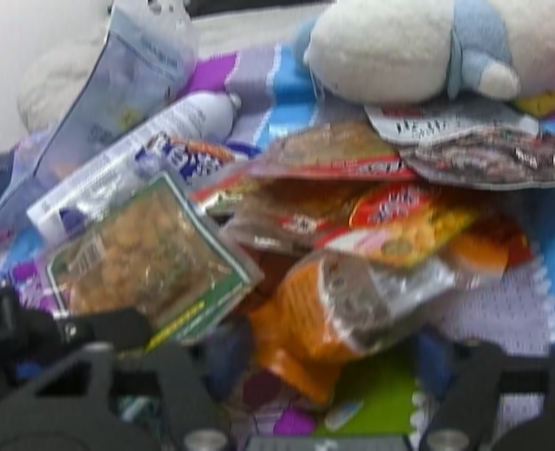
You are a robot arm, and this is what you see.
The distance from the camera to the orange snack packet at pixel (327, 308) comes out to 5.7in.
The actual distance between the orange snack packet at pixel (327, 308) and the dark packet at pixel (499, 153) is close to 4.6in.
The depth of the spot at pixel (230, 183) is 9.3in.
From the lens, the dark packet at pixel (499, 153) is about 7.1in away.
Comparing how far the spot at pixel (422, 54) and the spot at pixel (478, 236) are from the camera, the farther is the spot at pixel (422, 54).
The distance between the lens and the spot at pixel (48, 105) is 24.7in.
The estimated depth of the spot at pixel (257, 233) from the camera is 8.2in.
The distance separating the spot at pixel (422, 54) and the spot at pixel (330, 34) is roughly 3.0in.
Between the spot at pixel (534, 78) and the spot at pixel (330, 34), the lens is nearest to the spot at pixel (534, 78).
